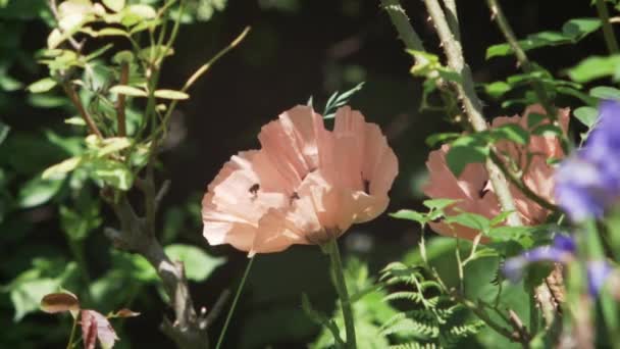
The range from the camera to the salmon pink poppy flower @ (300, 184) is 1.079 metres.
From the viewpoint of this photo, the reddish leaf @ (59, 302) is 1.113 metres away.
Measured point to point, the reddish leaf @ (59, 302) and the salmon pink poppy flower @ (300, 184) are 0.178 metres apart.
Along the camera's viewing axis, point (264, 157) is 1.087 metres out.
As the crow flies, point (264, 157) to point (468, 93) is 0.138 metres.
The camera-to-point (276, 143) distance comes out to 1.093 metres.
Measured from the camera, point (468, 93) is 1.047 metres away.
